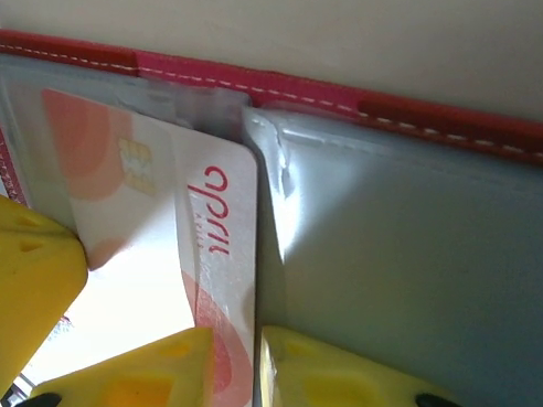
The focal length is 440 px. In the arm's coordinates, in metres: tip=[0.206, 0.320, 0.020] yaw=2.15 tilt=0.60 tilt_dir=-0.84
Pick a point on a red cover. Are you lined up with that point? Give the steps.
Red cover: at (512, 138)
Going straight down, the gripper lands at: (238, 347)
Offset right in the image ≈ 0.036 m
Offset up in the image ≈ 0.057 m
Image right, in the arm's axes = (cos(yaw), sin(yaw)) = (cos(2.15), sin(2.15)) = (-0.547, 0.837)
Image up, in the arm's axes = (-sin(yaw), cos(yaw)) = (-0.837, -0.547)
Move = offset right · image right + offset up · image up = 0.036 · (-0.547, 0.837) + 0.057 · (-0.837, -0.547) = (-0.067, -0.001) m
New position = tip + move = (0.206, 0.320) + (-0.067, -0.001) = (0.139, 0.319) m
Distance to move = √((-0.067)² + (-0.001)²) = 0.067 m
Lined up (within 0.02 m)? 0.067 ≥ 0.02, so no
